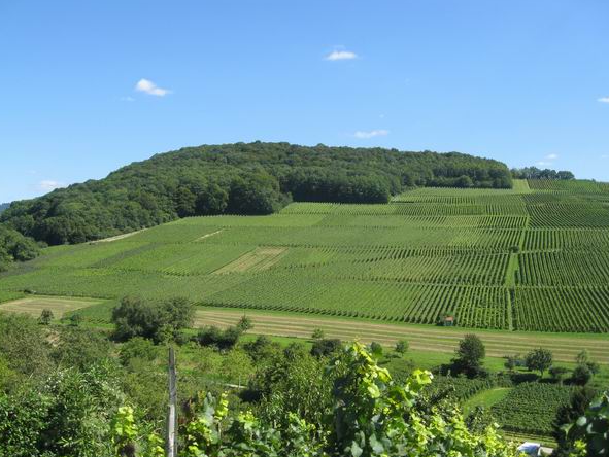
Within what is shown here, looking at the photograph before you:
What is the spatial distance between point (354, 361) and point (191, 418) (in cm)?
362

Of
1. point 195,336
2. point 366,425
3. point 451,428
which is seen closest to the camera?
point 366,425

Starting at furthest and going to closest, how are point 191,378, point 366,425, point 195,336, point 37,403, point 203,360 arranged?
1. point 195,336
2. point 203,360
3. point 191,378
4. point 37,403
5. point 366,425

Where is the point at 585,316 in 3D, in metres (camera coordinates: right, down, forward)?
(28.10, 8.84, 54.10)

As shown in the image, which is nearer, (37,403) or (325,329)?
(37,403)

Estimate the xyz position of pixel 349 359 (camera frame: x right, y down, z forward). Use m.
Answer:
(0.53, 1.55, 6.29)

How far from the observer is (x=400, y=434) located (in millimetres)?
6723

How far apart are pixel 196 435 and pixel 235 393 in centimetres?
2925

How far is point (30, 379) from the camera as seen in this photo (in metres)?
22.7

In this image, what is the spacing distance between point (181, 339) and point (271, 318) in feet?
37.4

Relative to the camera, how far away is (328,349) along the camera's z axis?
1805 inches

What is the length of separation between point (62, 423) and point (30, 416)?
91 cm

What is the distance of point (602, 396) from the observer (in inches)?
204

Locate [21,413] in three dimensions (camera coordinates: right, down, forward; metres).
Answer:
(-6.44, 4.21, 11.97)

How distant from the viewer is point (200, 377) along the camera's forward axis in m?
39.0

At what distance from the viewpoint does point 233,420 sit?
7801 mm

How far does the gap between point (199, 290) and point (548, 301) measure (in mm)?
42215

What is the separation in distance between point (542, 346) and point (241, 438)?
46.9m

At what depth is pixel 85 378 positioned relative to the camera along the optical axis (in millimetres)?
13126

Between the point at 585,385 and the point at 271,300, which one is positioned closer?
the point at 585,385

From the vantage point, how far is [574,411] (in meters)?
28.7

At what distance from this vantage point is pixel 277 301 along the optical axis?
64.5 metres

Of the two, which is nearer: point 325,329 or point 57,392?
point 57,392
